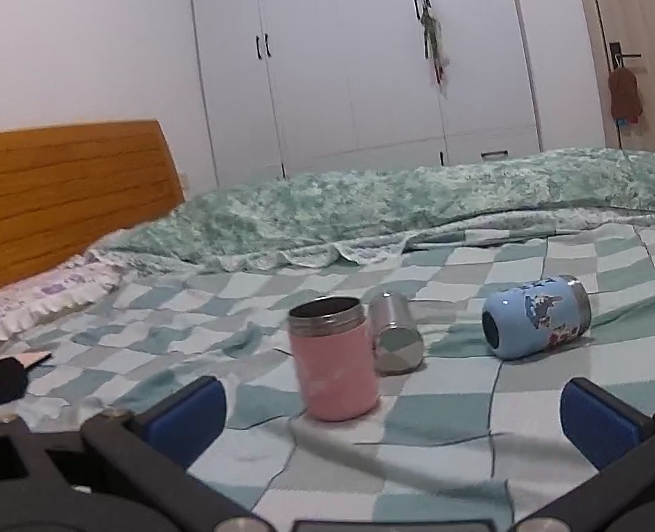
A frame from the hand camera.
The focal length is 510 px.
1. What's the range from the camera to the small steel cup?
59 cm
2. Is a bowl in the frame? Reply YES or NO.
NO
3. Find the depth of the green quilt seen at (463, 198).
115 cm
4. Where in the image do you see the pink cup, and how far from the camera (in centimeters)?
(334, 357), 48 cm
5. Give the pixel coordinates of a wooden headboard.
(1, 191)
